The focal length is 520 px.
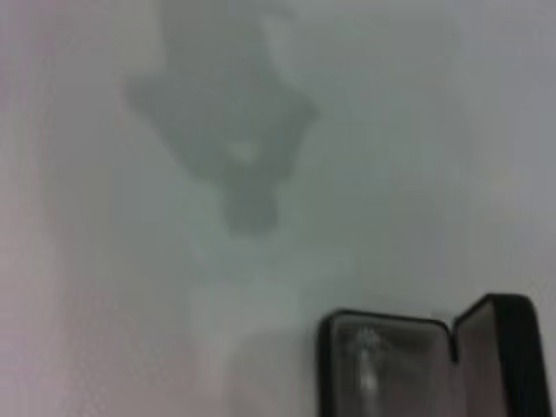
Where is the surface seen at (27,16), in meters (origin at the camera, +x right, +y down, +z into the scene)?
(-0.119, -0.089, 0.245)

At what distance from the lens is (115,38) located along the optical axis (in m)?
0.259

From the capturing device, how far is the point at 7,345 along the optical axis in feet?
0.652

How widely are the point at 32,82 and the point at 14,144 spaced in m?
0.032

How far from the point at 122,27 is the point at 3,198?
0.103 m

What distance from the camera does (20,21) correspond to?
9.72 inches

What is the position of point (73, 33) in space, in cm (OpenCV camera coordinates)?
(-9.9, -8.3, 25.1)

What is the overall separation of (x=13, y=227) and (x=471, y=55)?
0.299 metres

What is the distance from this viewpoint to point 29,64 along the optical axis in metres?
0.238

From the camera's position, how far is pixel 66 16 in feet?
0.830

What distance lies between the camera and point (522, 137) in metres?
0.348

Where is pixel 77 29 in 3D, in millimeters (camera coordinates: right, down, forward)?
(-98, -86, 253)

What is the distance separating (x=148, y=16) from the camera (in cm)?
27.5

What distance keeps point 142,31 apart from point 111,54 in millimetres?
22

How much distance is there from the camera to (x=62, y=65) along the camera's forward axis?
0.244m

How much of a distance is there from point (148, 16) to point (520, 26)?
0.274 meters

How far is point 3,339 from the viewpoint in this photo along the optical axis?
0.199 meters
